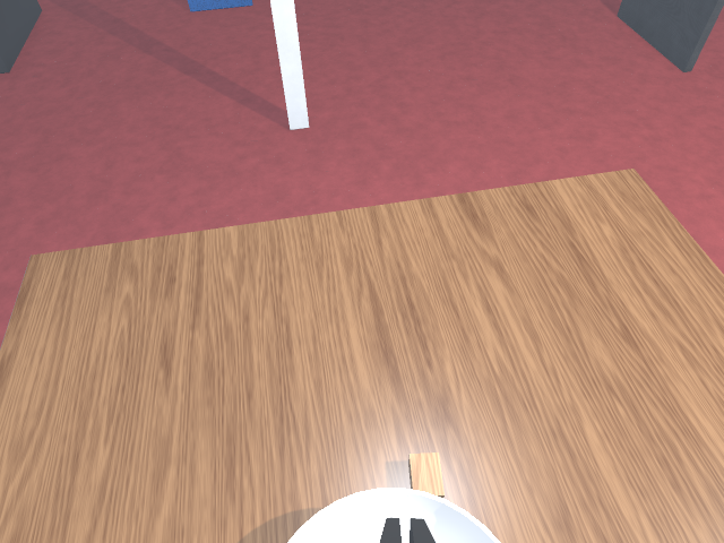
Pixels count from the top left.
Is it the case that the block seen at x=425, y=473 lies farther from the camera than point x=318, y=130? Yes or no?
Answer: no
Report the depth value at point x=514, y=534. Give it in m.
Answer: 0.380
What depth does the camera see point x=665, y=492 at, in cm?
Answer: 39.6
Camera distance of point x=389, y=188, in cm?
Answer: 186.7
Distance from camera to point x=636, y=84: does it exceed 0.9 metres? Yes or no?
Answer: yes
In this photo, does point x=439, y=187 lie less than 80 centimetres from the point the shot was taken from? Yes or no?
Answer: no
